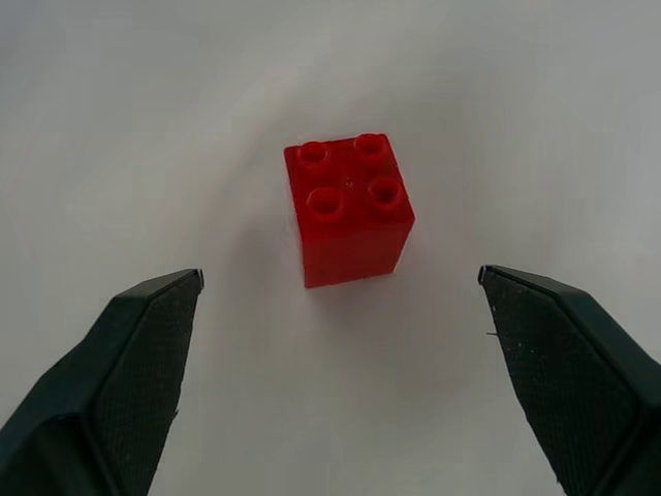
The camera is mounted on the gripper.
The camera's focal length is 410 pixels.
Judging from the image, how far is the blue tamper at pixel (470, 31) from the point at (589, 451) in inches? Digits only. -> not visible
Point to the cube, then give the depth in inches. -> (349, 208), 4.4 inches
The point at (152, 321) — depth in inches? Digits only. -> 2.8
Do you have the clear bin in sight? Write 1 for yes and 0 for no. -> 0
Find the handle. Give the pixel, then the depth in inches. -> not in the image
